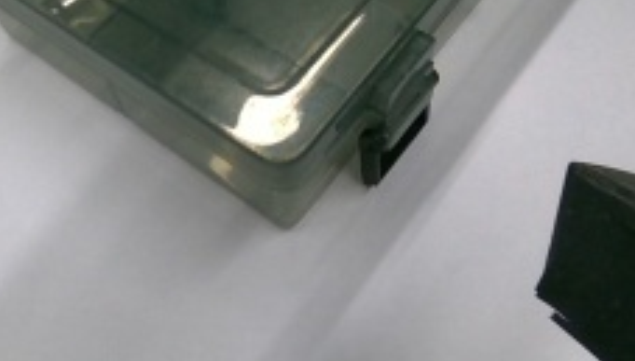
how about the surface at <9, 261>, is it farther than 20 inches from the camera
no
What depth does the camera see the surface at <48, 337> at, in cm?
15.5 centimetres
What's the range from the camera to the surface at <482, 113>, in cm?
18.8 centimetres
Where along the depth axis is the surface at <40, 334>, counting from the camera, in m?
0.155 metres
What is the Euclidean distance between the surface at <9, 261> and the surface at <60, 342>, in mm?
30 millimetres
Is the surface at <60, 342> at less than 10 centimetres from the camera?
no
